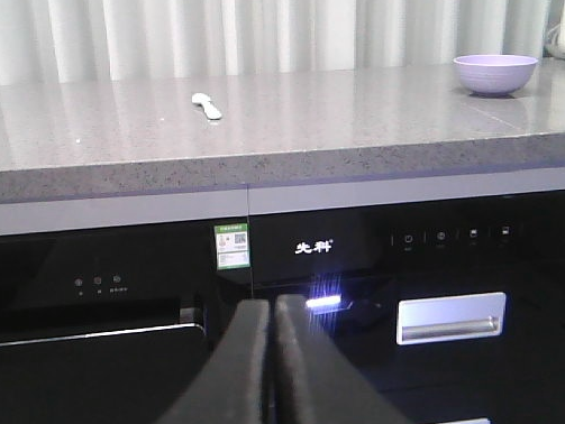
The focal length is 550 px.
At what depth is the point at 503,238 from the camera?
2.625 feet

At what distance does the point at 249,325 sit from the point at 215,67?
1258 millimetres

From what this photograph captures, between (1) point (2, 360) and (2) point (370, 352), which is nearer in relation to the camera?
(1) point (2, 360)

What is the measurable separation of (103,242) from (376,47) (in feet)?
2.861

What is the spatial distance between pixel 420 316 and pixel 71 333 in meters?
0.491

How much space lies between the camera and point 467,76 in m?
0.930

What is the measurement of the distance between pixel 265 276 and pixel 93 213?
243mm

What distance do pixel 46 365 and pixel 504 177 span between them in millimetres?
655

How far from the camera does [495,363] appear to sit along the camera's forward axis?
887 mm

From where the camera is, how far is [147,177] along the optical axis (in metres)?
0.684

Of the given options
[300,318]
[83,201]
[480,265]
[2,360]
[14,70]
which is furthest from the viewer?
[14,70]

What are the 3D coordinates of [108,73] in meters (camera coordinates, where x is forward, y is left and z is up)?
(1.258, 0.397, 0.316)

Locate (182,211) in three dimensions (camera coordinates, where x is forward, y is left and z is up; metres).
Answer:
(0.715, 0.129, 0.000)

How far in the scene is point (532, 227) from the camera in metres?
0.801

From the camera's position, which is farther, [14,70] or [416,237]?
[14,70]

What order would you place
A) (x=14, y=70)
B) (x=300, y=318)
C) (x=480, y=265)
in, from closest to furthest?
(x=300, y=318), (x=480, y=265), (x=14, y=70)

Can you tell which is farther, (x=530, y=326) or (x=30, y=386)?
(x=530, y=326)

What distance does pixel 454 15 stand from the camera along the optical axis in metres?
1.279

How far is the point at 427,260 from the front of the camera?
2.614 ft

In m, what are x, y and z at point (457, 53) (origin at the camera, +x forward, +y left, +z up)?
(1.357, -0.424, 0.385)

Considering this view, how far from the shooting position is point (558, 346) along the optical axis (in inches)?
33.99

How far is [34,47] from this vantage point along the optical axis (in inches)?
49.56

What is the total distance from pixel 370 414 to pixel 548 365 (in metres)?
0.917
